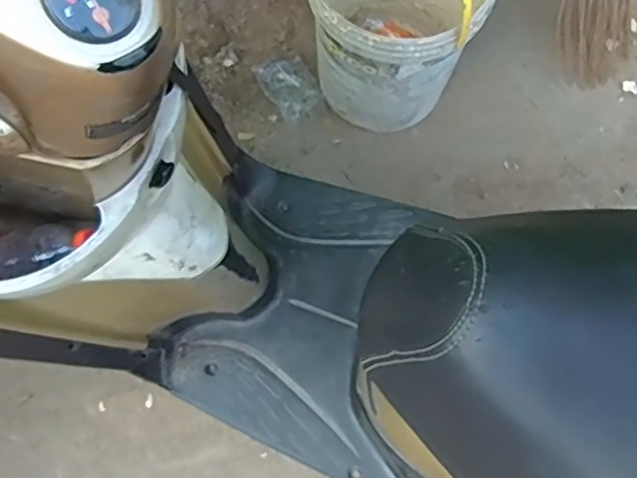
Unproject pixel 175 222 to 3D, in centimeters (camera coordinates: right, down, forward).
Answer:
(-15.6, -1.7, 68.3)

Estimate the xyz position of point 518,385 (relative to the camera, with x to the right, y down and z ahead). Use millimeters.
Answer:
(156, 114, 489)

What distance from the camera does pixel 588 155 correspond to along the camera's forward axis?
4.206 feet

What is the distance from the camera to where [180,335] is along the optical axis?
96.5 centimetres

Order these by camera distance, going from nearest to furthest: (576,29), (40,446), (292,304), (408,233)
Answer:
1. (408,233)
2. (292,304)
3. (40,446)
4. (576,29)

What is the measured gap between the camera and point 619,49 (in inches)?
51.14

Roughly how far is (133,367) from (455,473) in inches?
20.52

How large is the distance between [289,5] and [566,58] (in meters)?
0.594

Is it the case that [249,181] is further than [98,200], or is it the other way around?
[249,181]

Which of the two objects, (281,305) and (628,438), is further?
(281,305)

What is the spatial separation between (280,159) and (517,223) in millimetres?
797

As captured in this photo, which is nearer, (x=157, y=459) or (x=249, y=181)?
(x=249, y=181)

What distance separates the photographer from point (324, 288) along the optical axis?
3.157 feet

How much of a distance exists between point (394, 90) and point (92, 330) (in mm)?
643

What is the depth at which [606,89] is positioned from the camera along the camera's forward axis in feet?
4.313

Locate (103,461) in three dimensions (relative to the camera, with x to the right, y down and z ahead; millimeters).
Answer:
(-395, 411, 1158)

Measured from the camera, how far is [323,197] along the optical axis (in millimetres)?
1009

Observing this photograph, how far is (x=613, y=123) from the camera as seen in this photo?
4.252 feet

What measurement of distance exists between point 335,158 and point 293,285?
0.401 metres

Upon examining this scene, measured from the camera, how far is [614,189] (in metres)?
1.267

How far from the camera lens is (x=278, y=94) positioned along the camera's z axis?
4.264 ft

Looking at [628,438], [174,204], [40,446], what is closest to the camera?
[628,438]

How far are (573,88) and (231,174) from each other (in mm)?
774
